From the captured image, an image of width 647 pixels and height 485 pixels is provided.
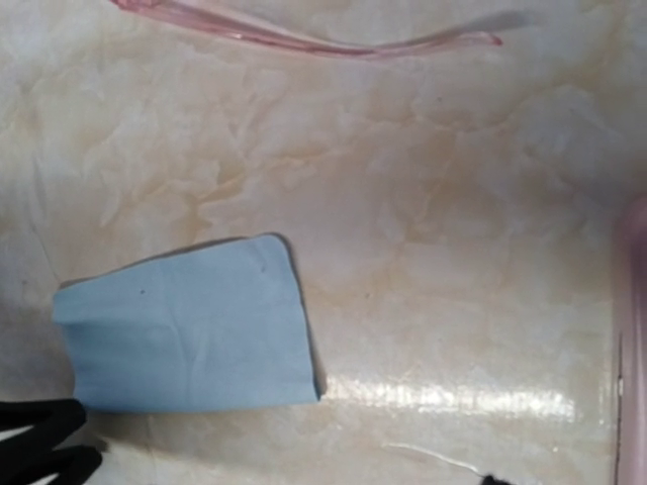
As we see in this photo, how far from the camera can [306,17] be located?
191 millimetres

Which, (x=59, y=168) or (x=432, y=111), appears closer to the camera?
(x=432, y=111)

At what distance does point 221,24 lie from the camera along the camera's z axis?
0.20 m

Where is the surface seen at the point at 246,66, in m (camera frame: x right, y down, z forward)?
(-0.029, -0.071, 0.202)

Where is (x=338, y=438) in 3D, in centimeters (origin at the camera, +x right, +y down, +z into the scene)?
(0.8, 8.2, 20.8)

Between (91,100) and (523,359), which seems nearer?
(523,359)

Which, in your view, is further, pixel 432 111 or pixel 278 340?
pixel 278 340

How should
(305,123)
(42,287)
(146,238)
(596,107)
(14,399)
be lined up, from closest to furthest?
(596,107)
(305,123)
(146,238)
(42,287)
(14,399)

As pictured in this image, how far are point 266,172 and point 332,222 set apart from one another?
0.03 meters

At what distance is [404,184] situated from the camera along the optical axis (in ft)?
0.61

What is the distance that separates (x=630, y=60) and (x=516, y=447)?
148 millimetres

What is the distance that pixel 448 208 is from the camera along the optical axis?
18.3 centimetres

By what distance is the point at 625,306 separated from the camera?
16.5cm

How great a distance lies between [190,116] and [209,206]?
0.04 meters

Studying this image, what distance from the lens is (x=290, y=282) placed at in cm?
20.6

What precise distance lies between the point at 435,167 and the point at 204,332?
121mm

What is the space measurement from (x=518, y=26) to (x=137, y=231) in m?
0.18

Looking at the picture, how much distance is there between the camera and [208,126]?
0.21 metres

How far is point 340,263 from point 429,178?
4.7 cm

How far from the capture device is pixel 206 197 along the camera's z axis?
0.21 meters

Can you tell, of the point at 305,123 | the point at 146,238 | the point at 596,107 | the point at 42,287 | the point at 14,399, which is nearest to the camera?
the point at 596,107

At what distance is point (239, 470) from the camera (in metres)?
0.23

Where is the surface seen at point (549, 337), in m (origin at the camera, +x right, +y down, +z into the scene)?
(0.084, 0.035, 0.176)
